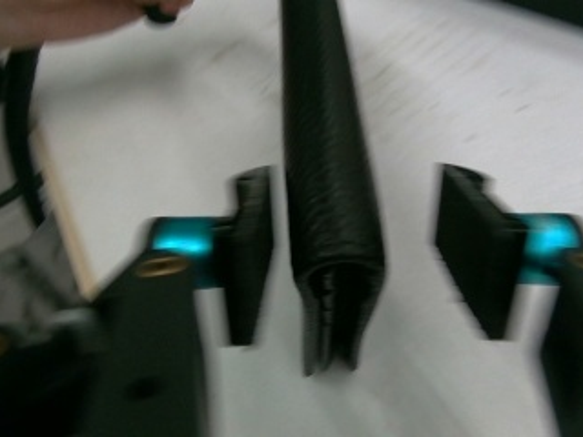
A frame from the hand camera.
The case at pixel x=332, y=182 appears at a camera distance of 4 in.
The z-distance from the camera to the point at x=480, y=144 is 7 in.
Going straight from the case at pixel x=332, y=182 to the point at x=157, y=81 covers 11 in.
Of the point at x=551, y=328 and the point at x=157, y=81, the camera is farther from the point at x=157, y=81.
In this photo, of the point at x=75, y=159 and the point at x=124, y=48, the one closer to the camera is the point at x=75, y=159.
